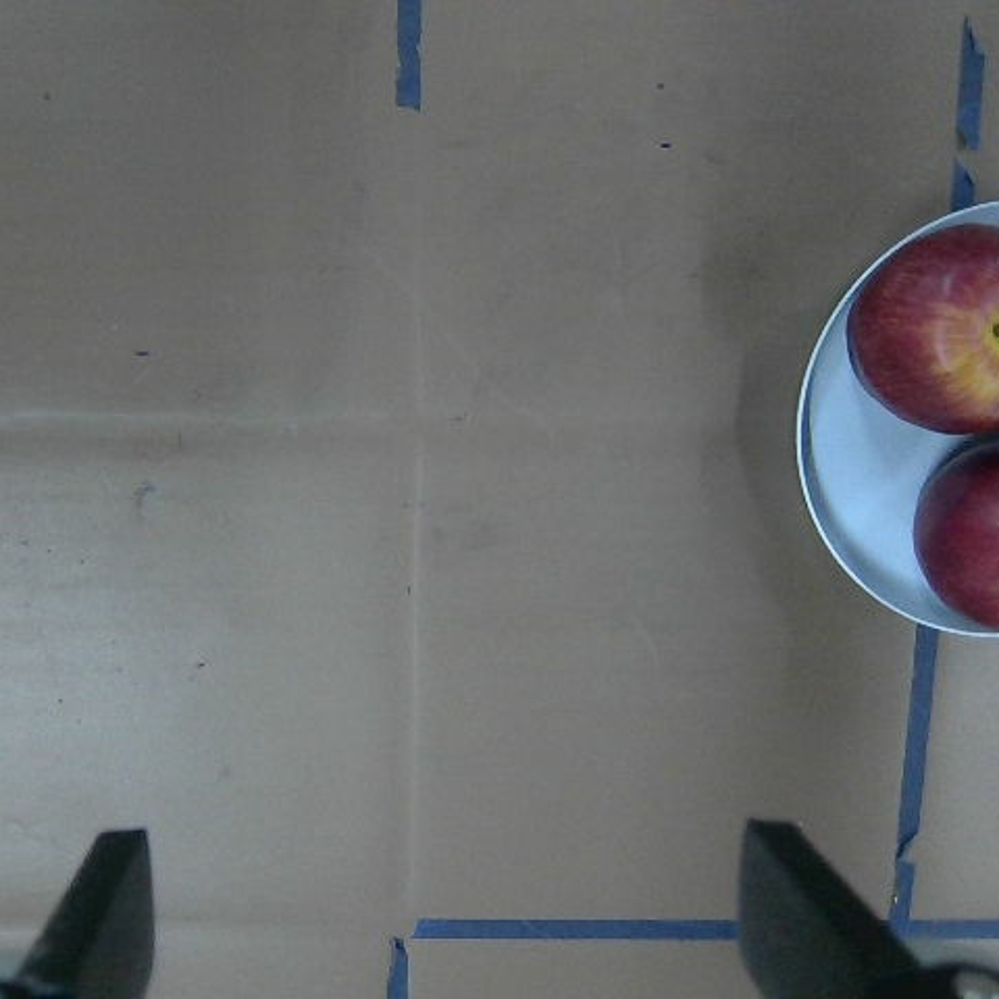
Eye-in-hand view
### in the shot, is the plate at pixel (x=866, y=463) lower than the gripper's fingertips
No.

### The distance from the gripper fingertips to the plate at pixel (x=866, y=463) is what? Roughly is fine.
Around 33 centimetres.

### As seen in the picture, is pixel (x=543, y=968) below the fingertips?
Yes.

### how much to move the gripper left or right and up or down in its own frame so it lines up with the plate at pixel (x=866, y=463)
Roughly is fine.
Right: 20 centimetres / up: 5 centimetres.

